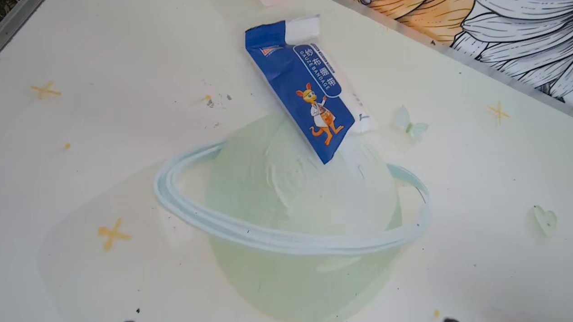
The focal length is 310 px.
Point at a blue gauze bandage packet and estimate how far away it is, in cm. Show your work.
Pixel: (297, 69)
Edge pixels: (275, 23), (347, 132)
Apparent size = √((347 − 275)² + (132 − 23)²) = 131 px
Actual size ≈ 13.2 cm
Distance from the camera = focal length × actual size ÷ apparent size = 310 × 13.2 ÷ 131 = 31.2 cm
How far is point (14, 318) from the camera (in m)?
0.216
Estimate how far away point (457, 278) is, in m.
0.316
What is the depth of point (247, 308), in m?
0.256
